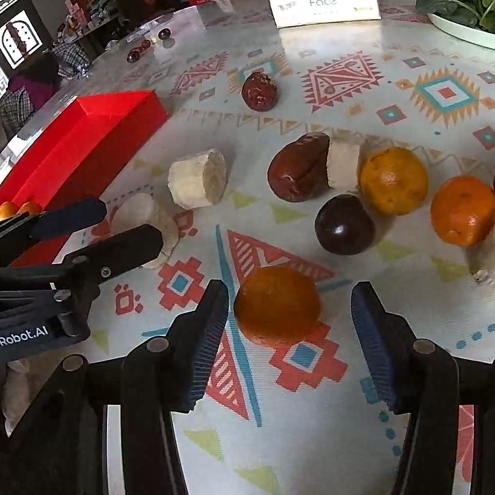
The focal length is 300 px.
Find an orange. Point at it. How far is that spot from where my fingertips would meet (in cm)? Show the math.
Where the fingertips would meet: at (290, 292), depth ≈ 12.9 cm
Orange: at (394, 179), depth ≈ 12.6 cm
Ahead = object depth - fingertip depth = 12.6 - 12.9 = -0.3 cm
Right of the fingertips ≈ 4.6 cm
Down from the fingertips ≈ -5.0 cm
Distance = sqrt(ahead^2 + right^2 + down^2) = sqrt((-0.3)^2 + 4.6^2 + (-5.0)^2) = 6.8 cm
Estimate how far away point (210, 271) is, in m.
0.154
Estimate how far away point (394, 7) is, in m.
0.339
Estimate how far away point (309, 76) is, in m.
0.252
